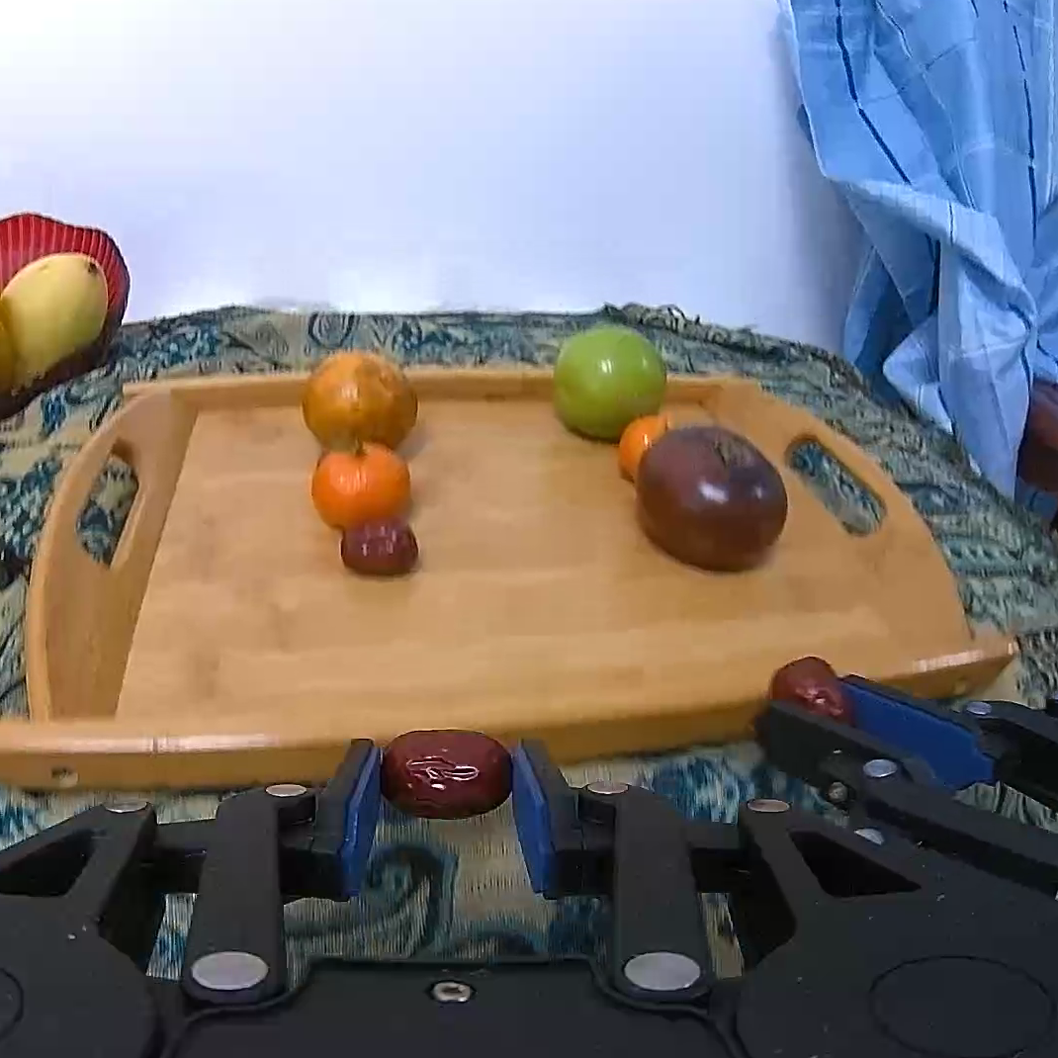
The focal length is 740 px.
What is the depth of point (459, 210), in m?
0.650
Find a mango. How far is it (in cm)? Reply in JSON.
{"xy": [51, 303], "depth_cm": 40.4}
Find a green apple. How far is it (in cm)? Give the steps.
Location: (608, 382)
Edge pixels: (553, 375), (665, 391)
Size in the image = sqrt((665 - 553)^2 + (391 - 375)^2) = 113 px
True size: about 5.8 cm
Distance from the camera = focal length * true size / size in the image = 740 * 5.8 / 113 = 38.0 cm
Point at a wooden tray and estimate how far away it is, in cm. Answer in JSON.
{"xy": [455, 649], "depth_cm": 25.1}
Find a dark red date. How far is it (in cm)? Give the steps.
Location: (378, 550)
Edge pixels: (341, 557), (417, 543)
Size in the image = sqrt((417 - 341)^2 + (557 - 543)^2) = 77 px
True size: about 2.9 cm
Distance from the camera = focal length * true size / size in the image = 740 * 2.9 / 77 = 27.9 cm
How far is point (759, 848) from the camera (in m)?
0.083
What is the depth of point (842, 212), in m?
0.685
